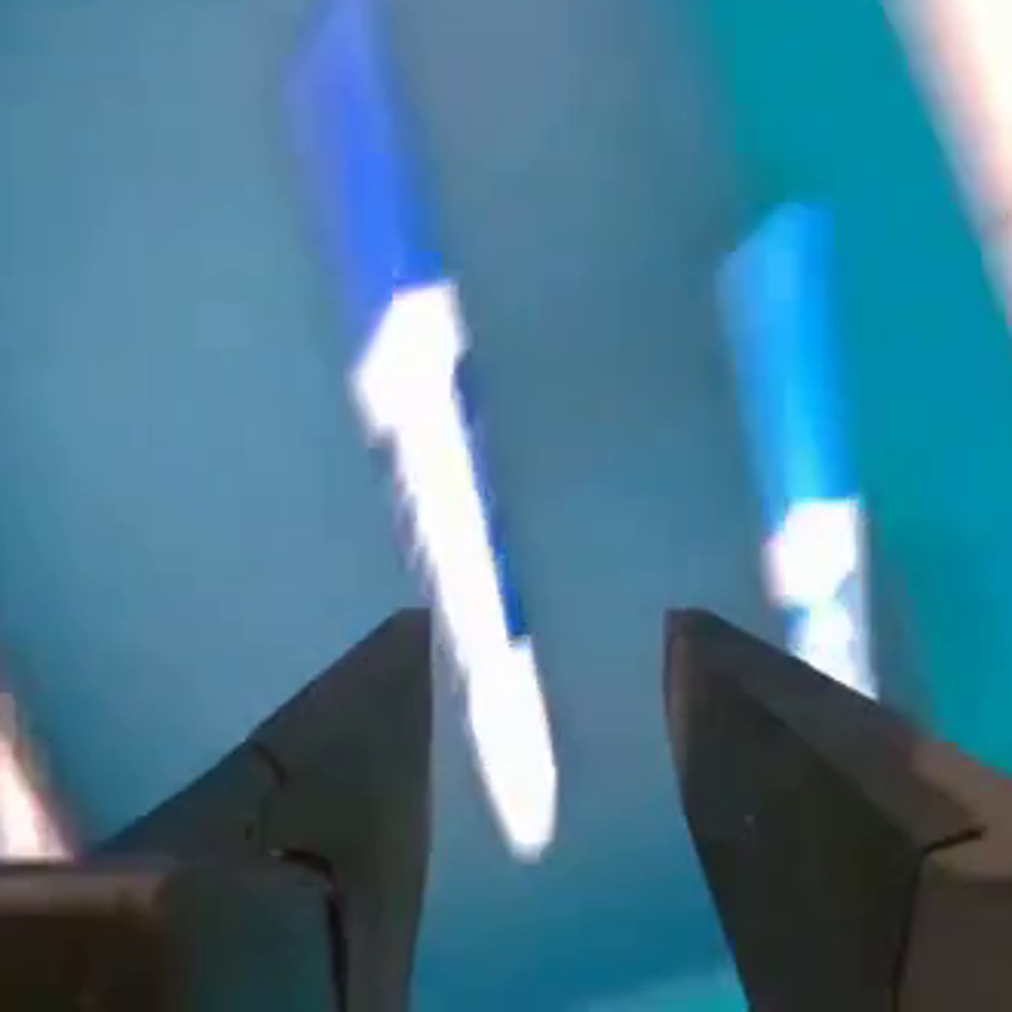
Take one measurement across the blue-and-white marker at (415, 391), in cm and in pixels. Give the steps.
True size ≈ 15.7 cm
Edges: (333, 2), (513, 851)
Size in the image = √((513 - 333)² + (851 - 2)²) = 868 px
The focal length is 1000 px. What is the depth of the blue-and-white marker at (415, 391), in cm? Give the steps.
Depth = focal length × true size / size in the image = 1000 × 15.7 / 868 = 18.1 cm
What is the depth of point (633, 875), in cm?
19.5
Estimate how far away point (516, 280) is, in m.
0.171
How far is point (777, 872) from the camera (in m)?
0.078
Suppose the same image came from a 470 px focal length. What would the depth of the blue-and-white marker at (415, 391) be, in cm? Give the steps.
Depth = focal length × true size / size in the image = 470 × 15.7 / 868 = 8.5 cm
